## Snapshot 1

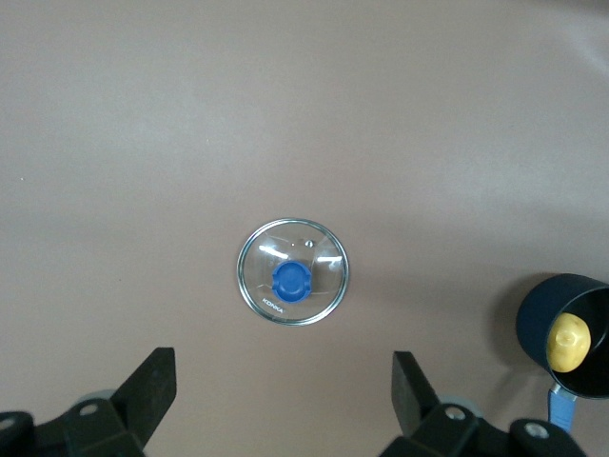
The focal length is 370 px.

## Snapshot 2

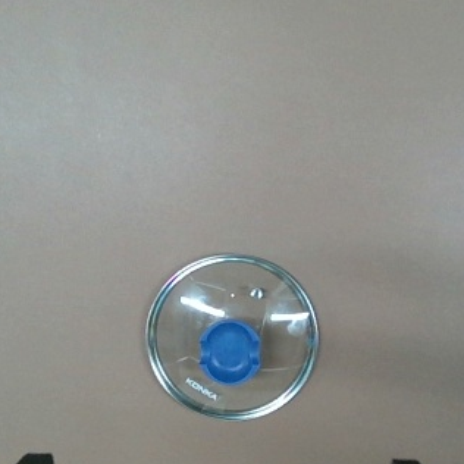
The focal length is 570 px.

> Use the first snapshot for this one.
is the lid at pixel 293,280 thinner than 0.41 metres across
yes
